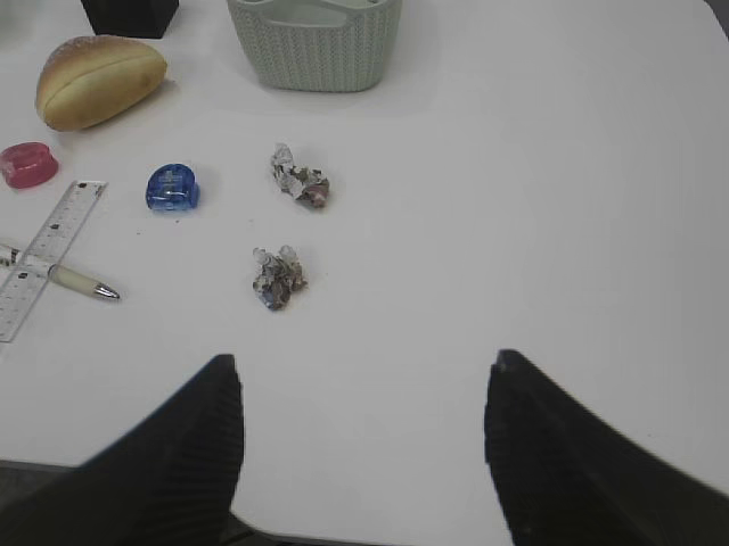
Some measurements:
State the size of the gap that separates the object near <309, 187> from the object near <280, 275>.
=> 4.8 centimeters
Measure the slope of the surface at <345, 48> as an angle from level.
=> 81°
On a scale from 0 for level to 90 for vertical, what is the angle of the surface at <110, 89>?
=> 87°
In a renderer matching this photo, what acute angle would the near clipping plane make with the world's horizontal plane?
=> 35°
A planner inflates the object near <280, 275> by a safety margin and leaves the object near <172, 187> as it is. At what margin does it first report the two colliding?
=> 8.3 centimeters
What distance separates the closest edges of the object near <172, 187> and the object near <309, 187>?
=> 5.8 centimeters
